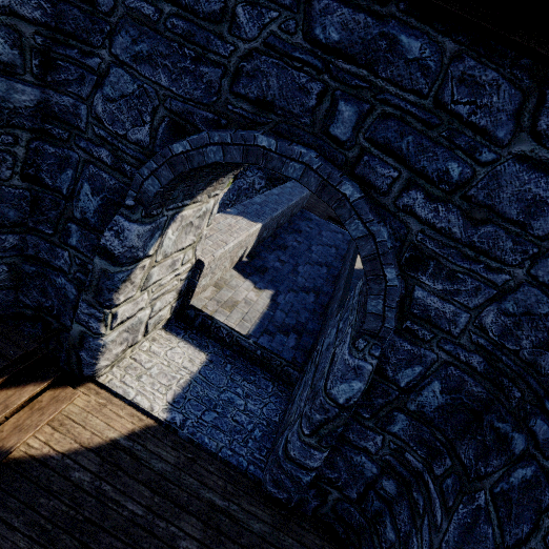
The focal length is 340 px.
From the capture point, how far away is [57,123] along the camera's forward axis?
3.88m

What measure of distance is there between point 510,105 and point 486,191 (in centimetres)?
71

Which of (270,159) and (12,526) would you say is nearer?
(270,159)

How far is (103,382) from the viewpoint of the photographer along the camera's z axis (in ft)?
17.8

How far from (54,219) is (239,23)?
3.34 m

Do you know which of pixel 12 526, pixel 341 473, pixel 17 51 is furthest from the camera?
pixel 341 473

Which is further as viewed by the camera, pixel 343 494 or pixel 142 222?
pixel 343 494

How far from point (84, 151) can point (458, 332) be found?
15.2ft

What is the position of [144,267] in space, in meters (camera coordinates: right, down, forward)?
(-1.75, -0.11, 4.68)

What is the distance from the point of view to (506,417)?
10.8ft

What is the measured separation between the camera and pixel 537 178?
270cm

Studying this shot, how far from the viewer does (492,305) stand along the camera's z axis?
3212 millimetres

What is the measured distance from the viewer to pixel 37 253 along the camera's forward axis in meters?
4.73

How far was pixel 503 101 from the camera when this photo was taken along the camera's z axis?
2.57 meters

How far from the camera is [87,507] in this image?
4.14 m

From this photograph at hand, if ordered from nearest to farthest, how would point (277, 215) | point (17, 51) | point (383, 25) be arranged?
point (383, 25)
point (17, 51)
point (277, 215)

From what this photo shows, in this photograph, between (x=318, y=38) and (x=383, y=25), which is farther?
(x=318, y=38)

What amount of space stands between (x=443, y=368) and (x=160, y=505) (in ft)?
12.3

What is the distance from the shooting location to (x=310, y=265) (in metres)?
10.8

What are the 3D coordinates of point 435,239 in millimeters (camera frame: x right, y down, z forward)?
(1562, -346, 3141)

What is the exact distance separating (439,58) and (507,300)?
230 cm

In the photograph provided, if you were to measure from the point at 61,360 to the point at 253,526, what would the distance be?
11.3ft

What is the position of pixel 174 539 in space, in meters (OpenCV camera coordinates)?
(-1.14, 3.03, 4.21)
